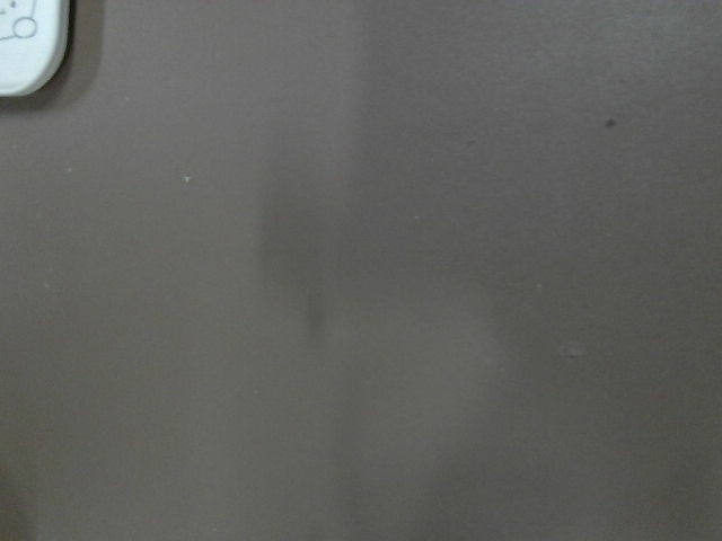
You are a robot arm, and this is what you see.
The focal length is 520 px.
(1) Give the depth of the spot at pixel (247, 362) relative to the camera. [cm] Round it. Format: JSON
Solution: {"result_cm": 27}
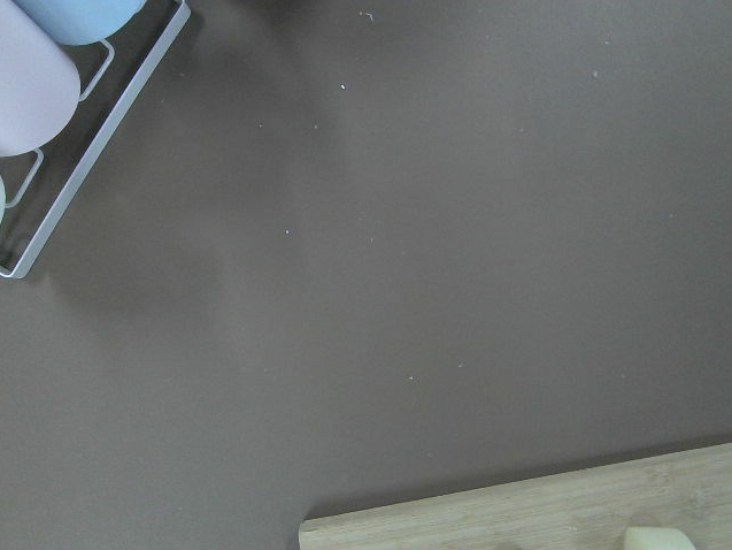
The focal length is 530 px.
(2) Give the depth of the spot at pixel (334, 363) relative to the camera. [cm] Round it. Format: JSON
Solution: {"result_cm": 37}
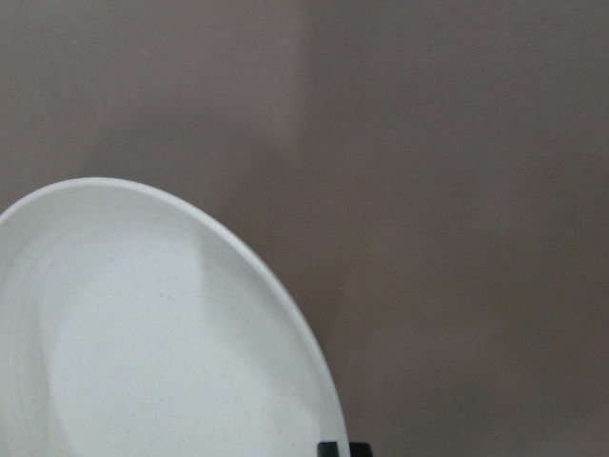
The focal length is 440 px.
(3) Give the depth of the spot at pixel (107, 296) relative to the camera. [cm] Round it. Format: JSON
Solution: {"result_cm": 20}
